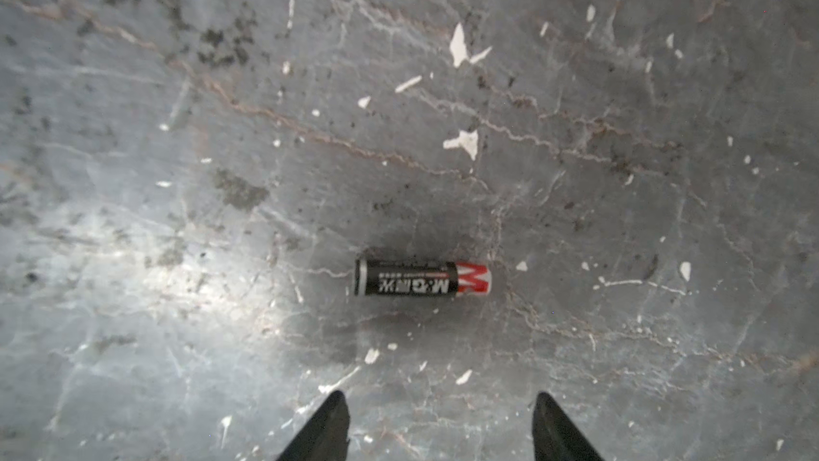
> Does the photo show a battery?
Yes.
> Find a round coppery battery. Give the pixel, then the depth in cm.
No round coppery battery in this image.
